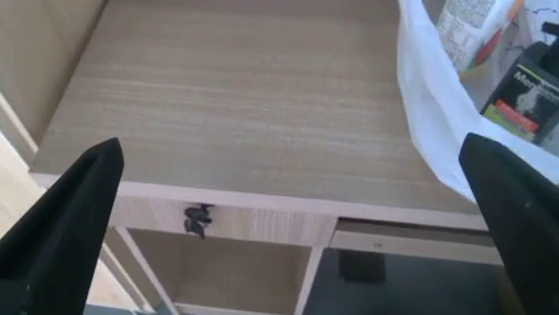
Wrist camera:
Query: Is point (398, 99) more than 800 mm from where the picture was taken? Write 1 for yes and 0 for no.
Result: 0
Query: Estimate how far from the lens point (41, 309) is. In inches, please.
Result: I'd estimate 3.1 in.
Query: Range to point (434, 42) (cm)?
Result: Close to 40.4 cm.
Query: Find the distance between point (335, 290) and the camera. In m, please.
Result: The depth is 1.075 m.
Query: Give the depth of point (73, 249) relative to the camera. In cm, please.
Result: Somewhere near 9.3 cm.
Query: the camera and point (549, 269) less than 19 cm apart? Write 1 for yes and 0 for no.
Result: 1
